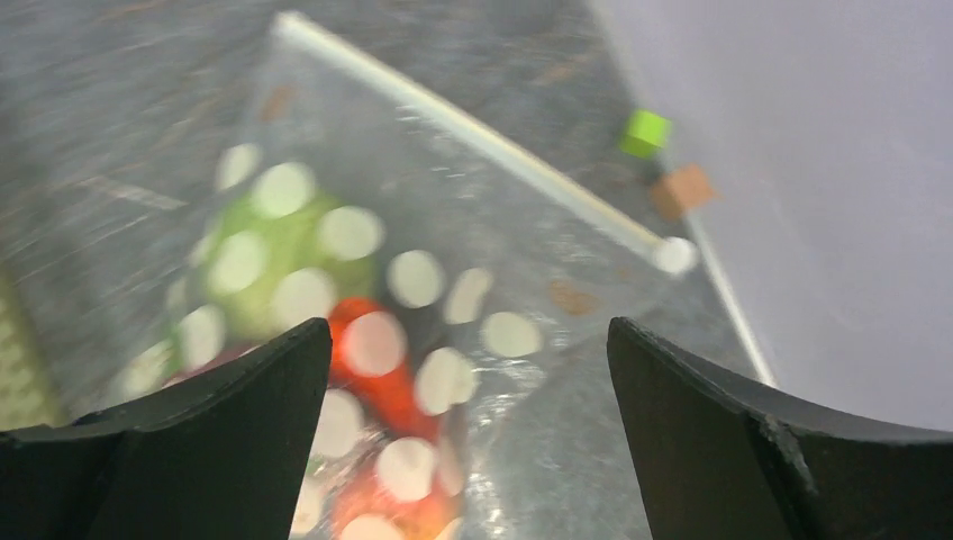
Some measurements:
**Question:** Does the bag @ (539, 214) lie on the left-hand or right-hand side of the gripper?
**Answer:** right

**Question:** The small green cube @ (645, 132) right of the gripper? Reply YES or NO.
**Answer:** YES

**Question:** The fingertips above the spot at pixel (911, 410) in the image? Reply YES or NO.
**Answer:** YES

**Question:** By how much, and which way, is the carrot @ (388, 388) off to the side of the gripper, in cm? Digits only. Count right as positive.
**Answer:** -3.8

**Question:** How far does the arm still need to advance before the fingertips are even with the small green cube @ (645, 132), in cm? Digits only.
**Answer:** 23.1

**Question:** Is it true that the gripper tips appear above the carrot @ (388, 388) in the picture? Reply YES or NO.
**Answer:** YES

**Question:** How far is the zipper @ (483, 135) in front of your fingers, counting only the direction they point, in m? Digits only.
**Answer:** 0.147

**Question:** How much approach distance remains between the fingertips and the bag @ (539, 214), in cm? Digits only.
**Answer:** 10.1

